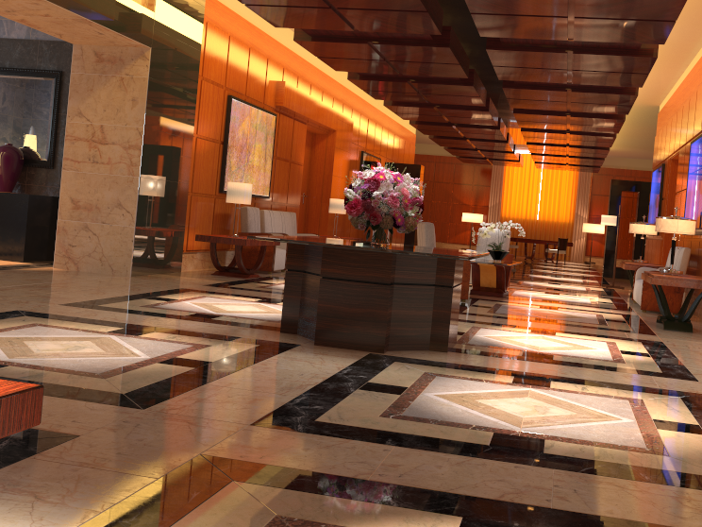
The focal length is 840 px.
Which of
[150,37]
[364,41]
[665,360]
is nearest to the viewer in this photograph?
[665,360]

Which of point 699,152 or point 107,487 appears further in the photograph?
point 699,152

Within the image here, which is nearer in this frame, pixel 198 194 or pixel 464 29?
pixel 198 194

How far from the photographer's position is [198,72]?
11.3 meters

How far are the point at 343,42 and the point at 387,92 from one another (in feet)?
13.2

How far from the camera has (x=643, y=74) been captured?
11285mm

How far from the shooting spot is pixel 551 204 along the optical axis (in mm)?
32383

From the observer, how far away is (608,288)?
53.2 feet

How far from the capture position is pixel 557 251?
1063 inches

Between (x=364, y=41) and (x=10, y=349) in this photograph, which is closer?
(x=10, y=349)

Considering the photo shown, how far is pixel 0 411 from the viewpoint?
5.52ft

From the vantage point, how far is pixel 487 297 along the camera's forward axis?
11509 mm

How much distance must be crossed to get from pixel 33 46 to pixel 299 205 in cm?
690

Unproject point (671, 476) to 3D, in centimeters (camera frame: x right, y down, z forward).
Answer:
(132, 87, 342)

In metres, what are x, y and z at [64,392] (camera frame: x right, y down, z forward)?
(-1.35, 0.60, 4.06)

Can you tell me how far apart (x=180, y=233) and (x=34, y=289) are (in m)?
3.35

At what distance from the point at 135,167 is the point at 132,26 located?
1.64 meters

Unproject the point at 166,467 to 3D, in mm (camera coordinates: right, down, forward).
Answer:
(-653, 721, 3056)

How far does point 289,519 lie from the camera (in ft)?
8.62

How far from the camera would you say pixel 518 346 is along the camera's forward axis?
22.7 ft

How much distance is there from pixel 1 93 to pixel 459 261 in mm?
8044

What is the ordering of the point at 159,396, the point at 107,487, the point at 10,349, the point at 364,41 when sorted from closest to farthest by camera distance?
the point at 107,487 → the point at 159,396 → the point at 10,349 → the point at 364,41

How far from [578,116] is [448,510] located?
563 inches
